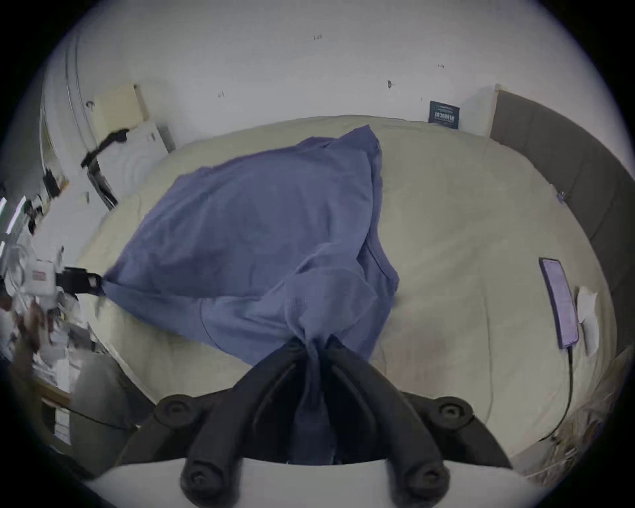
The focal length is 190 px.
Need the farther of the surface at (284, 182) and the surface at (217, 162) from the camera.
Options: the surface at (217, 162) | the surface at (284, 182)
the surface at (217, 162)
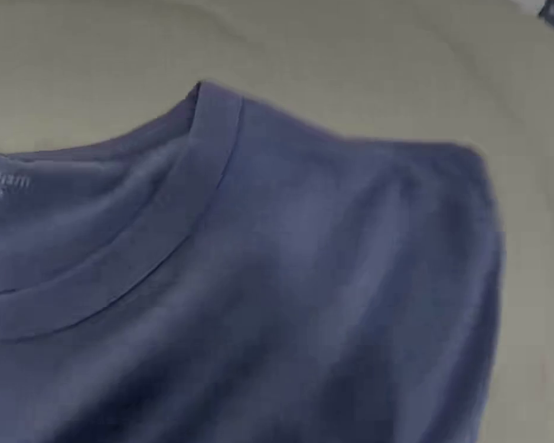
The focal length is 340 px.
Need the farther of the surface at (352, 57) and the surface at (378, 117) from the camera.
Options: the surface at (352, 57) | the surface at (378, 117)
the surface at (352, 57)
